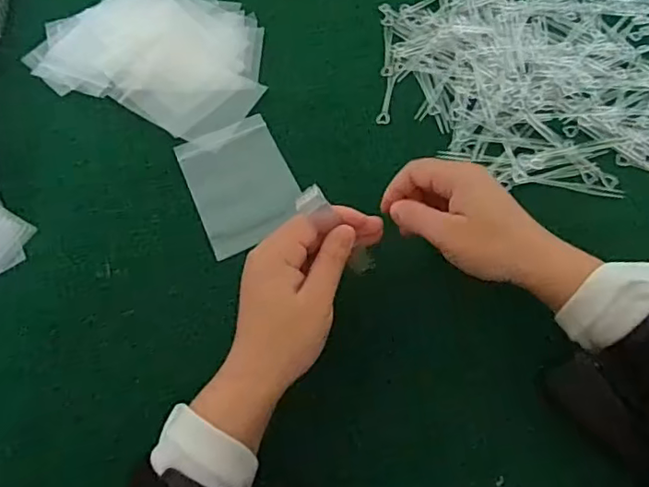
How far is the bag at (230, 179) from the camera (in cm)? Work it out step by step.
Edge pixels: (216, 130), (261, 241)
Physical size: about 10.1 cm
Apparent size = sqrt((261 - 216)^2 + (241 - 130)^2) = 120 px
Focal length: about 560 px
Depth = focal length * physical size / apparent size = 560 * 10.1 / 120 = 47.1 cm
